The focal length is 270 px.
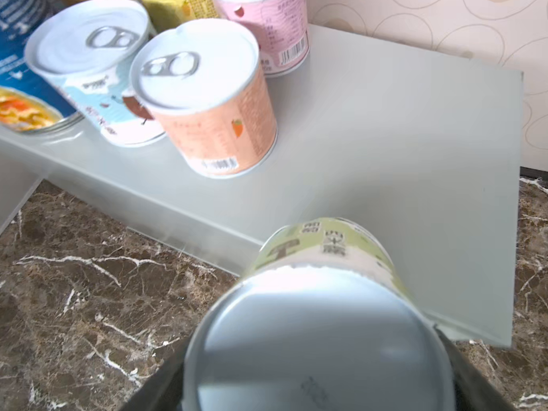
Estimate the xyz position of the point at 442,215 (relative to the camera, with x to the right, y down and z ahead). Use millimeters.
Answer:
(111, 6, 160)

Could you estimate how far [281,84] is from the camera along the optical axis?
0.228 meters

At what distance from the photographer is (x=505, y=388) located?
379 mm

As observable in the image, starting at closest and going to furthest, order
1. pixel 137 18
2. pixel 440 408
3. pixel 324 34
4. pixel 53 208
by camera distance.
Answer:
pixel 440 408
pixel 137 18
pixel 324 34
pixel 53 208

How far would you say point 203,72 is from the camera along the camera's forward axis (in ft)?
0.515

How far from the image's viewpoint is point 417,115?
0.193 metres

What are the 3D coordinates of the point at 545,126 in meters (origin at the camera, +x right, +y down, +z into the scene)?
(0.525, -0.142, 0.433)

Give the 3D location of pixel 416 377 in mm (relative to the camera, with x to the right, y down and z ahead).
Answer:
(36, 40, 64)

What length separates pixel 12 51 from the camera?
19.3 centimetres

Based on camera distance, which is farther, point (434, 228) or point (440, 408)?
point (434, 228)

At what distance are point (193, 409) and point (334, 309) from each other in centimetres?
4.4

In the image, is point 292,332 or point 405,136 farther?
point 405,136

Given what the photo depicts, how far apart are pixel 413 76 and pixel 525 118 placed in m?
0.431

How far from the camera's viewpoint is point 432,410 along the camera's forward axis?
64 millimetres

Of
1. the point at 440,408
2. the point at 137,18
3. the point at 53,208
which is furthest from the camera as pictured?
the point at 53,208

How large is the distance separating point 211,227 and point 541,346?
56.0 centimetres

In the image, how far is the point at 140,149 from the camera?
223 mm

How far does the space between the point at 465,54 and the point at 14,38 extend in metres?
0.539

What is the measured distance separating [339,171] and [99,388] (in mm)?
544

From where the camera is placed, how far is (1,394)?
52.8cm

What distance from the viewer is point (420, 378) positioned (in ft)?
0.209

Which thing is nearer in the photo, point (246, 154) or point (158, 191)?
point (246, 154)

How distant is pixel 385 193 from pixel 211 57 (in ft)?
0.445
